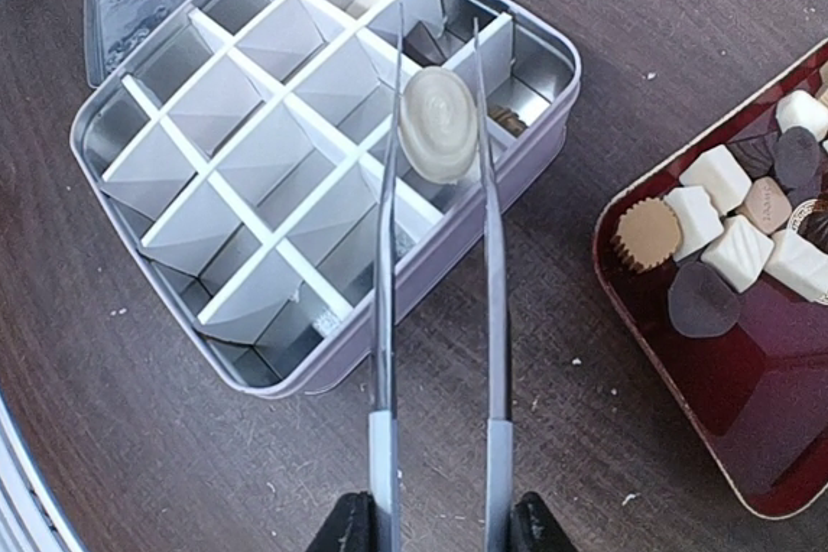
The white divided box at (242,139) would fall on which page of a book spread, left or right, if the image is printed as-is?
Left
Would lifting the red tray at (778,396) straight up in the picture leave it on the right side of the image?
Yes
